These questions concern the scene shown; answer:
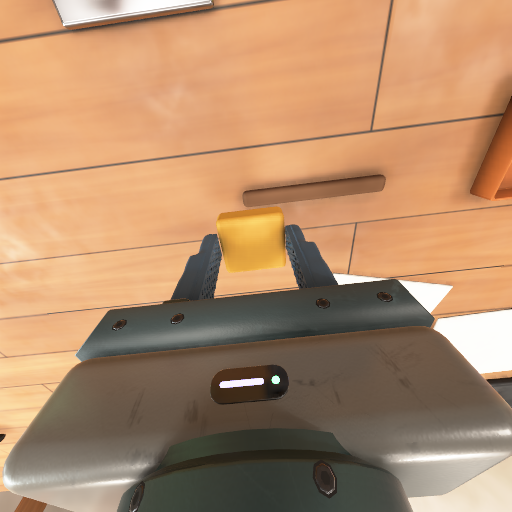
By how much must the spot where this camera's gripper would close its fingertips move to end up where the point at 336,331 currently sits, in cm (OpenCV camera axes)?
(2.7, 3.5, -10.1)

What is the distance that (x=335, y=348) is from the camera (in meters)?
0.056

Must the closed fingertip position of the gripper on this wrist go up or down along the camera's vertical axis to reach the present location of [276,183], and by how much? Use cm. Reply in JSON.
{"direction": "up", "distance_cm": 7.1}

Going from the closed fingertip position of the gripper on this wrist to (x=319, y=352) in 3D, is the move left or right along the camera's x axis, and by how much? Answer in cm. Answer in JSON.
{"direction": "right", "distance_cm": 2.0}

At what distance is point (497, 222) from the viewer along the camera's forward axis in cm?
27.3

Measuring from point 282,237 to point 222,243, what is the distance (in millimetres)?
47

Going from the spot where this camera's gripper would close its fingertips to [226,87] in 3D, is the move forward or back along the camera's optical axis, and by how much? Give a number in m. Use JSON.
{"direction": "forward", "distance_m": 0.027}

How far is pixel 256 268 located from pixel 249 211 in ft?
0.157

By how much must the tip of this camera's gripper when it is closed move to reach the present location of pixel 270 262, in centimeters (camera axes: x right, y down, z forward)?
(1.5, 1.8, 1.0)

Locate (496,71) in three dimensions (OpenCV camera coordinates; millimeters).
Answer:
(221, -169, 190)

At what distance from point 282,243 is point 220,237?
1.92 inches

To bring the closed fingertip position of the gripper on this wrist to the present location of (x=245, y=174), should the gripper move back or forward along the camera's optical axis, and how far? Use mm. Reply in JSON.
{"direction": "forward", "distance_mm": 68}

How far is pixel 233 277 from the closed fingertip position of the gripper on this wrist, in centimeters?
15.5

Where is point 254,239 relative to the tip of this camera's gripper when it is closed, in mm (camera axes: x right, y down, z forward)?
(2, -1, -2)

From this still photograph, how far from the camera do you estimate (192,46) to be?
175 millimetres

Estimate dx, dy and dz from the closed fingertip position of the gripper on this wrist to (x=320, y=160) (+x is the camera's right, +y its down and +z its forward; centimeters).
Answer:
(7.3, -9.2, 6.2)

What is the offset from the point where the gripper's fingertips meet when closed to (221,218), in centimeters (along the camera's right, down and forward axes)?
(-2.3, -1.6, -0.8)

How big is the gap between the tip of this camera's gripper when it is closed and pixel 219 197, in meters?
0.106

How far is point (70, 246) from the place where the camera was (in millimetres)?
273

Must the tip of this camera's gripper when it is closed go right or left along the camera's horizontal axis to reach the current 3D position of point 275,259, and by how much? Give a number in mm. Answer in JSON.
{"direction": "right", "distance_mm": 19}
